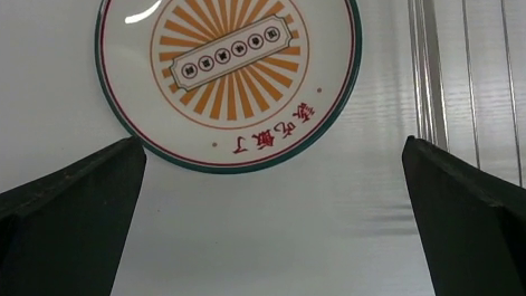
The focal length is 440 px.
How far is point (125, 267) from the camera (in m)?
0.329
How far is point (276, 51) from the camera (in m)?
0.344
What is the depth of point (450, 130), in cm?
34.2
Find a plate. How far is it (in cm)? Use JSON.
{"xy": [228, 29], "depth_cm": 34.6}
